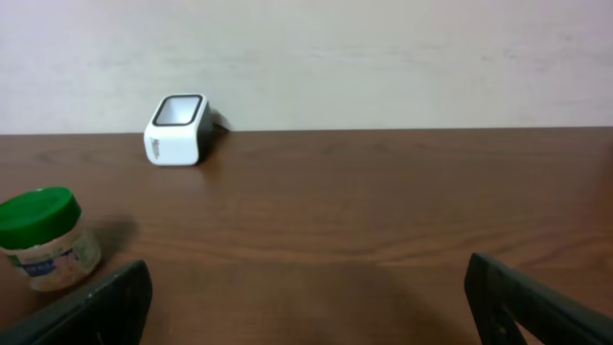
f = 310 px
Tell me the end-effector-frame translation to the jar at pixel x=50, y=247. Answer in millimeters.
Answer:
You'd move 230 millimeters left, 107 millimeters down and 151 millimeters forward.
